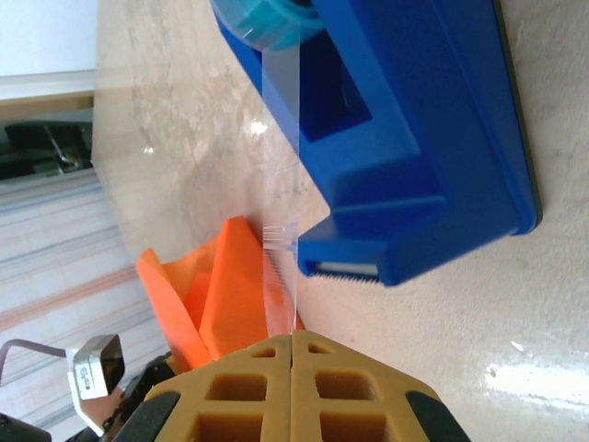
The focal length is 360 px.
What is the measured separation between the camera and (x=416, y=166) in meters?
0.098

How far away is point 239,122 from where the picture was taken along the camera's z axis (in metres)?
0.259

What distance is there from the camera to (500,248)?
0.444 ft

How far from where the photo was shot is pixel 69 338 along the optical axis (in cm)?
77.2

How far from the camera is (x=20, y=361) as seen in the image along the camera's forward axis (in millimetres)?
723

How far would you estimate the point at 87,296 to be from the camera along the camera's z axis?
808 mm

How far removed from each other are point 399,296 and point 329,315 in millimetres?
69

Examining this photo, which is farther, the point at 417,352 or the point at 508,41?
the point at 417,352

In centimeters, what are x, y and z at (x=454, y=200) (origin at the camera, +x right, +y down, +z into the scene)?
(4.4, -0.5, 9.8)

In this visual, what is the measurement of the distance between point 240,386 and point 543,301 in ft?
0.377

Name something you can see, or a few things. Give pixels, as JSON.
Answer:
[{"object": "clear tape strip", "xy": [281, 138]}]

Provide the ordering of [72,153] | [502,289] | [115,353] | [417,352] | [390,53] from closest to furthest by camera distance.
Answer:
[390,53] < [502,289] < [417,352] < [115,353] < [72,153]

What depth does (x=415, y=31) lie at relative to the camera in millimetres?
90

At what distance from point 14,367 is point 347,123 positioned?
35.17 inches

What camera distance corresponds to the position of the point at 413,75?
90 mm

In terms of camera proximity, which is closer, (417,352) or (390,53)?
(390,53)

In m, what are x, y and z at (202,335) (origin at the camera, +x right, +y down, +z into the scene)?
(-0.060, 0.078, 0.241)

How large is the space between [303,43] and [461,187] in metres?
0.062
